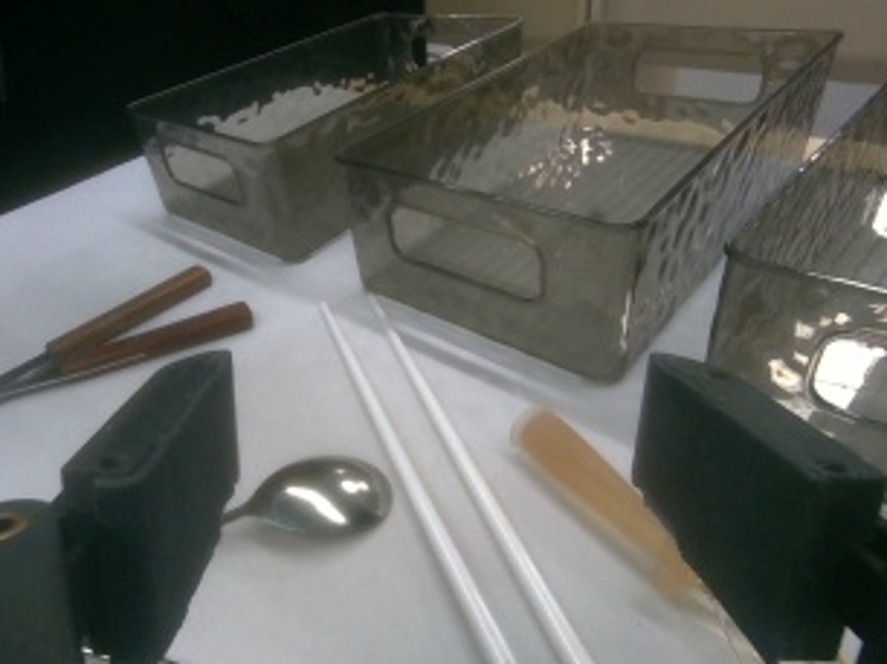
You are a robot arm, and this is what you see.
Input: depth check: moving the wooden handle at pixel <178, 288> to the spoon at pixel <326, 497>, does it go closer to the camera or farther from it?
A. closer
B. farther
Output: A
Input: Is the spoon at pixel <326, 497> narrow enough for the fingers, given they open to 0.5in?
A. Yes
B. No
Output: B
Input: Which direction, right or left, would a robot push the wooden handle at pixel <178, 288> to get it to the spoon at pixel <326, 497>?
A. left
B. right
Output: B
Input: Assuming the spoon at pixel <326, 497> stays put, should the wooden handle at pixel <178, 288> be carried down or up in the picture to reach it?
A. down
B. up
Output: A
